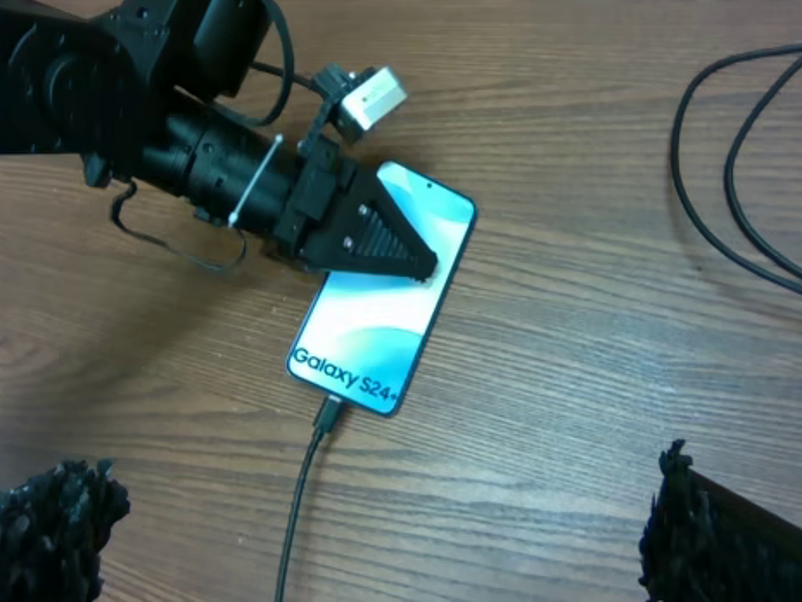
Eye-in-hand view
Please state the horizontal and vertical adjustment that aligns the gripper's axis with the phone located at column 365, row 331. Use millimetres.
15 to the left / 105 down

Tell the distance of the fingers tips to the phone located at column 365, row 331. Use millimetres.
268

